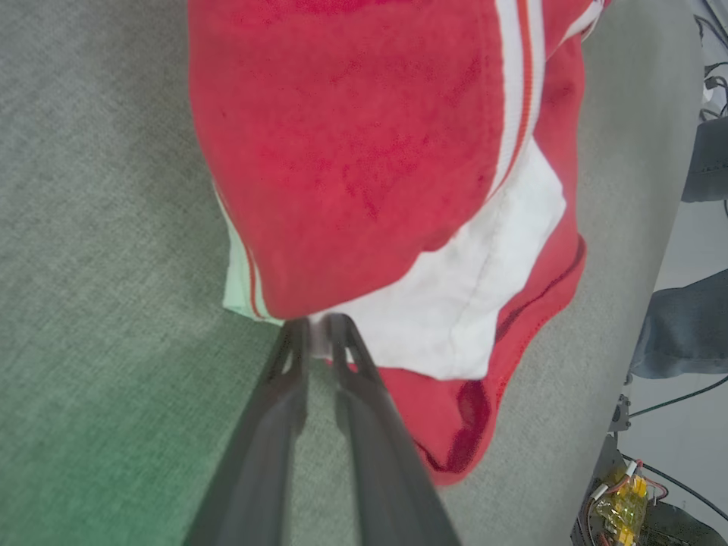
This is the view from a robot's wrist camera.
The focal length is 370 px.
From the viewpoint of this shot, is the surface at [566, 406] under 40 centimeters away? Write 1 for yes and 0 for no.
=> 1
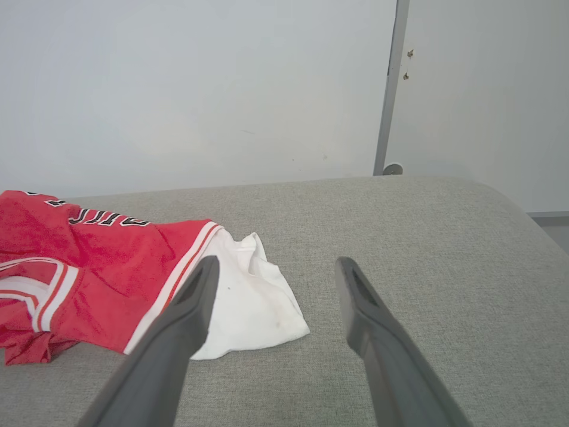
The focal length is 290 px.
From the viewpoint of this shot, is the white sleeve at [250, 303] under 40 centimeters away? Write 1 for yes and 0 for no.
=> 1
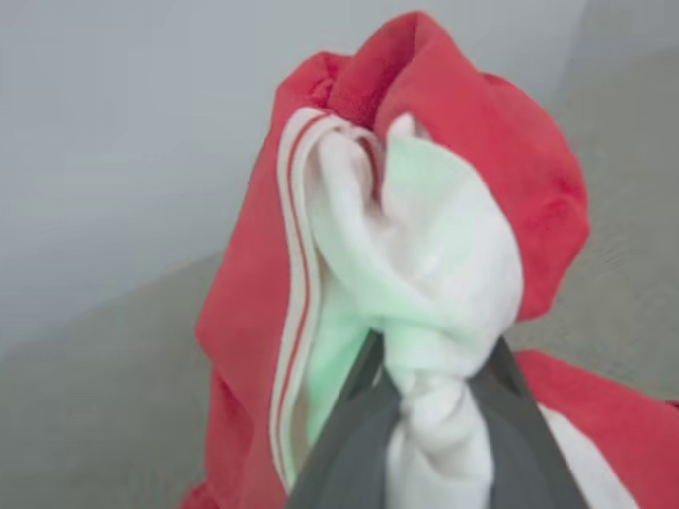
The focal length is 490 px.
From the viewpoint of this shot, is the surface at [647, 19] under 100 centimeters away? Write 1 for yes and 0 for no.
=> 1
